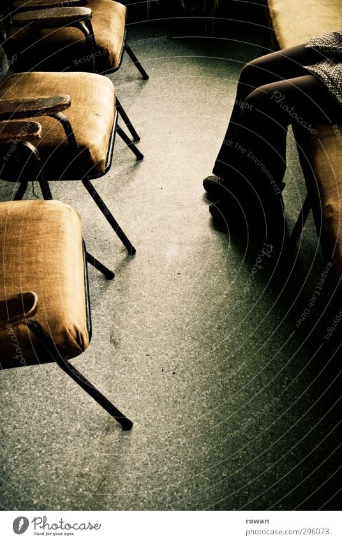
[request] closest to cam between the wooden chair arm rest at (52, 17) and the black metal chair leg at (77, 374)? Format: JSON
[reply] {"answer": "black metal chair leg"}
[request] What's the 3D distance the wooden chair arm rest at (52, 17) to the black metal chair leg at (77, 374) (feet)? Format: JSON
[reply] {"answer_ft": 3.9}
